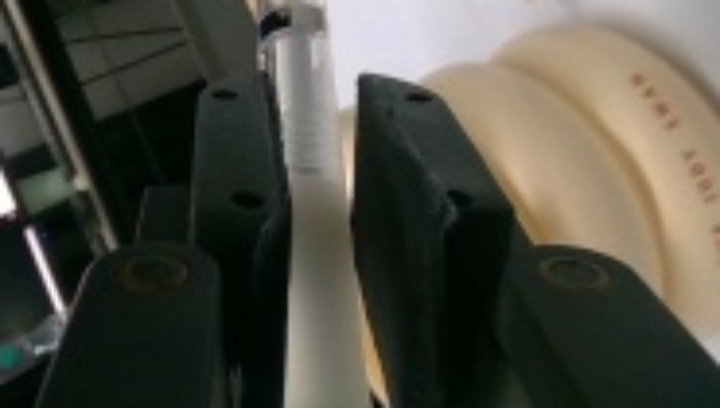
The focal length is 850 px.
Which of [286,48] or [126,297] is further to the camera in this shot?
[286,48]

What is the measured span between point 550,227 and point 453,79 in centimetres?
5.3

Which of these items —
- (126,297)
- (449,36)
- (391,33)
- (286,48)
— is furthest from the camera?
(391,33)

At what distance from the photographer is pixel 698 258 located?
0.22 meters

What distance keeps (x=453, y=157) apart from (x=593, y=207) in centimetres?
13.0

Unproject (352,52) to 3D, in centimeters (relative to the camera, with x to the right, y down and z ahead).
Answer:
(-0.5, -7.7, 42.4)

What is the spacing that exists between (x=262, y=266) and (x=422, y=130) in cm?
2.5

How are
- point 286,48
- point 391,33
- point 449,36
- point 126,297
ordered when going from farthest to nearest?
1. point 391,33
2. point 449,36
3. point 286,48
4. point 126,297

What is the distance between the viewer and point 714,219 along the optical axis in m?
0.22

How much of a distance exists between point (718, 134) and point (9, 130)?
5.270 feet

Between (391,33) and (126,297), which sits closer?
(126,297)

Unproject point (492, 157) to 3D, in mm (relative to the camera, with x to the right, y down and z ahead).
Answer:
(32, -12, 213)

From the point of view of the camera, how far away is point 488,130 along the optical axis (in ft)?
0.71

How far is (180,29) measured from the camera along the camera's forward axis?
1.86m

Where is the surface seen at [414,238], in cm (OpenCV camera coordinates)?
(0.5, 0.3, 8.6)

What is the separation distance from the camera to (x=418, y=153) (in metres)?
0.09

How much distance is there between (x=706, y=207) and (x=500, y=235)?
0.15m

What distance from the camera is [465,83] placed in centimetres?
23.2

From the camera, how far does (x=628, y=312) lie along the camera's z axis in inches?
2.79

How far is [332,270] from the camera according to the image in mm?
99

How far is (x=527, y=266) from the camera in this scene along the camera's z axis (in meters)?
0.08

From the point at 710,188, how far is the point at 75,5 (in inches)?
70.00
